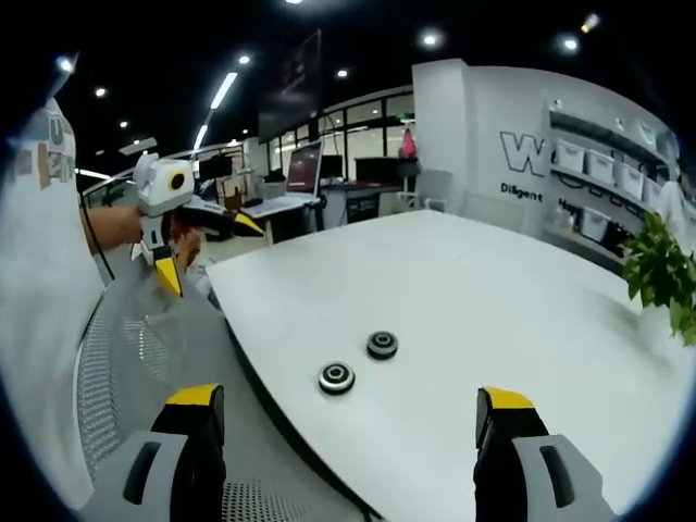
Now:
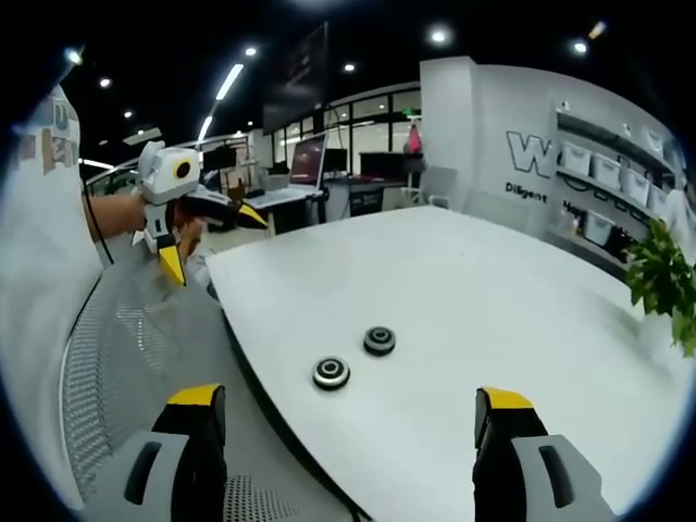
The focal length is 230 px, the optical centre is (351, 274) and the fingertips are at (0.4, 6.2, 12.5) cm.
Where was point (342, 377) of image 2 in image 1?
[347, 382]
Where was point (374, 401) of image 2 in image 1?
[378, 406]
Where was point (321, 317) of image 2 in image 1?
[323, 323]
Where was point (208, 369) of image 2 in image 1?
[211, 375]
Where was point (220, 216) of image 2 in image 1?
[216, 226]
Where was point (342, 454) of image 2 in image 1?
[349, 455]
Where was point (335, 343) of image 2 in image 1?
[337, 348]
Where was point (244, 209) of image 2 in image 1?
[239, 218]
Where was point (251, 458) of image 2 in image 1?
[259, 461]
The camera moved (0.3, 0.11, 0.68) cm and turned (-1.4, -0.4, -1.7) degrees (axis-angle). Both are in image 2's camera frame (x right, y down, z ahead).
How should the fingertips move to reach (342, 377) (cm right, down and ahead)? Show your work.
Match in image 1: (347, 382)
Lens distortion: small
Without the rotation = (347, 382) rotated by (1.4, 0.4, 1.7) degrees = (346, 375)
Shift in x = 346 - 342 = 4 px, too small to triangulate
Estimated depth: about 23.8 cm
Right of the camera: about -0.9 cm
Down from the camera: about 11.5 cm
From the fingertips = (right, down, depth) - fingertips = (-0.9, 11.5, 23.8) - (0.4, 6.2, 12.5) = (-1.3, 5.3, 11.3) cm
Between the fingers? no
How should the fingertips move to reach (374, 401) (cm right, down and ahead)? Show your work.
Match in image 1: (378, 406)
Lens distortion: too large to triangulate
Estimated depth: about 22.7 cm
Right of the camera: about 2.6 cm
Down from the camera: about 14.1 cm
From the fingertips = (right, down, depth) - fingertips = (2.6, 14.1, 22.7) - (0.4, 6.2, 12.5) = (2.2, 7.9, 10.2) cm
Between the fingers? no
